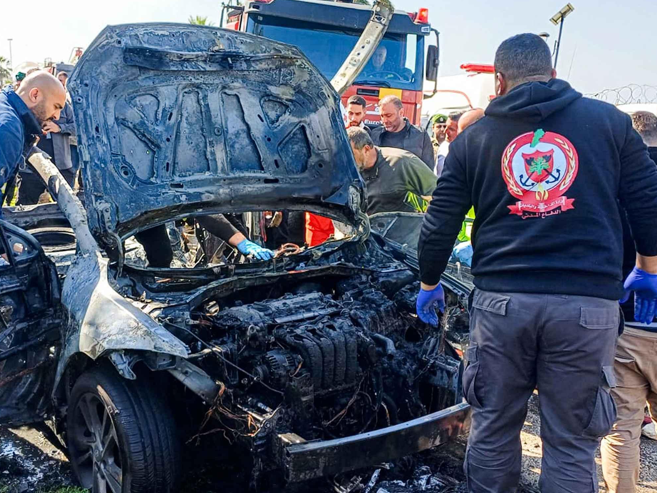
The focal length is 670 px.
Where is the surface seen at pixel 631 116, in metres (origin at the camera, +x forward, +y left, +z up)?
(3.21, -1.41, 0.60)

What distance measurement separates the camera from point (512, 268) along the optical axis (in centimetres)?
248

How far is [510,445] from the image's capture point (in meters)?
2.59

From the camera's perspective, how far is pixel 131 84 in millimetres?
3625

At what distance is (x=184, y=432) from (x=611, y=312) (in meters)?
1.85

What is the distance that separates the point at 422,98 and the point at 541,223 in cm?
731

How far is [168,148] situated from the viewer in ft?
12.2

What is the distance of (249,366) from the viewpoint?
2.85 metres

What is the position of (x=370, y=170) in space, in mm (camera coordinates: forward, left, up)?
(5103, -315, 576)

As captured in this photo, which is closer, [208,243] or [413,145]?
[208,243]

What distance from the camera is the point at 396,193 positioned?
5.00 meters

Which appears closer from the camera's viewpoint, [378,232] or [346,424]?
[346,424]

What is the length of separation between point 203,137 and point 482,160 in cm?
184

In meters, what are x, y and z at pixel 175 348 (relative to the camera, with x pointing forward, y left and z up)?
(2.48, 0.58, -0.39)

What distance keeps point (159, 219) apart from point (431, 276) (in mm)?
1585

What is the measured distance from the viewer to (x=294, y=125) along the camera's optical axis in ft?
13.5

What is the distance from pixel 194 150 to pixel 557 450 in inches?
96.6

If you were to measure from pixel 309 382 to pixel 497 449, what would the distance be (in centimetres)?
79

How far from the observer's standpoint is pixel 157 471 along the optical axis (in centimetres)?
266

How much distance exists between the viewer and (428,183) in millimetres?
5050

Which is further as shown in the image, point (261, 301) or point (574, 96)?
point (261, 301)

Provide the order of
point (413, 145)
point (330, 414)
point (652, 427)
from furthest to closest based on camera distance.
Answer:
point (413, 145)
point (652, 427)
point (330, 414)

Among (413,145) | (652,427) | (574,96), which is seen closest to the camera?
(574,96)
